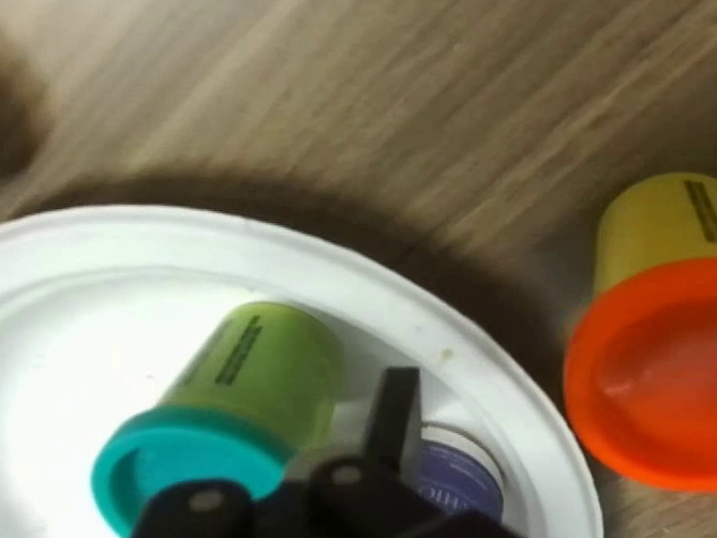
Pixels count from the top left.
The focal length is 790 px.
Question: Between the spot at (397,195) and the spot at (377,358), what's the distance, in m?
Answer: 0.050 metres

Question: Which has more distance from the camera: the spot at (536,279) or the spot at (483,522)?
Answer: the spot at (536,279)

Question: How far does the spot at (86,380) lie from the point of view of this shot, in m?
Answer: 0.247 metres

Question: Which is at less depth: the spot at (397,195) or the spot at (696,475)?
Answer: the spot at (696,475)

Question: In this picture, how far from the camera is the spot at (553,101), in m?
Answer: 0.168 metres

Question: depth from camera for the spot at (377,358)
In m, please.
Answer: 0.217 metres

